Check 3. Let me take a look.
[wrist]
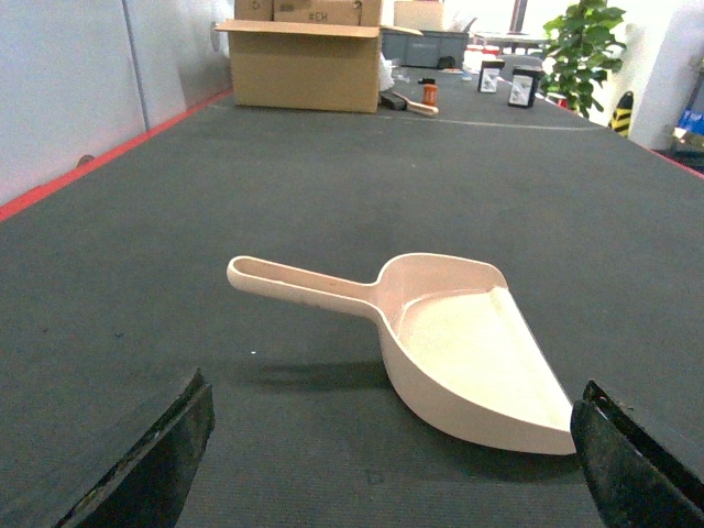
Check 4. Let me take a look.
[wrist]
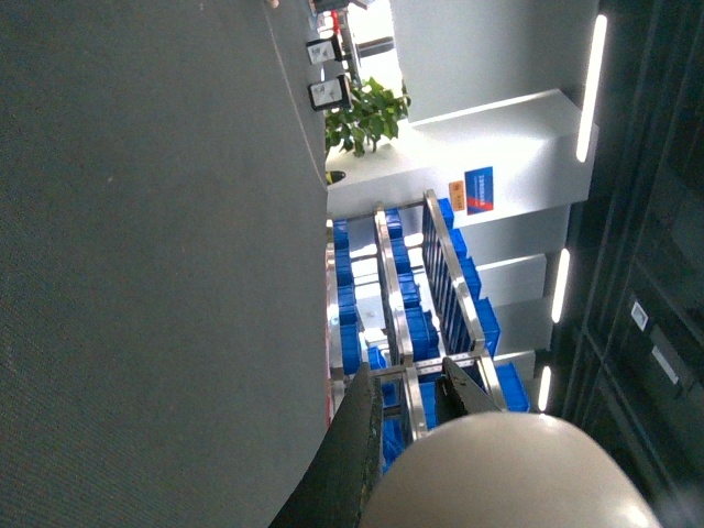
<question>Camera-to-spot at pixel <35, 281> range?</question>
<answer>about 24.2 cm</answer>
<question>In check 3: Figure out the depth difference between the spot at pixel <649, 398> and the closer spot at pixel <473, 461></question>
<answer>about 5.2 cm</answer>
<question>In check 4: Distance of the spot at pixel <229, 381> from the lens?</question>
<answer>about 45.6 cm</answer>
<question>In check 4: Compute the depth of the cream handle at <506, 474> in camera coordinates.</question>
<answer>about 6.8 cm</answer>
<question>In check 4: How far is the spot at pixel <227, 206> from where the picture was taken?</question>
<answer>about 56.5 cm</answer>
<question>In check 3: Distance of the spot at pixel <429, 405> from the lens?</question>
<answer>about 33.4 cm</answer>
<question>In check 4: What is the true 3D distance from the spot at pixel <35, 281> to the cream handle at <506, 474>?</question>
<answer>about 26.7 cm</answer>
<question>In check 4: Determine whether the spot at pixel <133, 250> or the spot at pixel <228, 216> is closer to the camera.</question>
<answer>the spot at pixel <133, 250></answer>
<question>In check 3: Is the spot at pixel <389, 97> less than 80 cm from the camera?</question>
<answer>no</answer>
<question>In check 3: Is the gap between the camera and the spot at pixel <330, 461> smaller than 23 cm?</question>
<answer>no</answer>
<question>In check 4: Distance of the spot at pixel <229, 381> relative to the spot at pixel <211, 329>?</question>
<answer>about 5.8 cm</answer>
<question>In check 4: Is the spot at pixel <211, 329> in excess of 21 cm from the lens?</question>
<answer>yes</answer>
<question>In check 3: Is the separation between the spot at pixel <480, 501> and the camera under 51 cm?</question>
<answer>yes</answer>
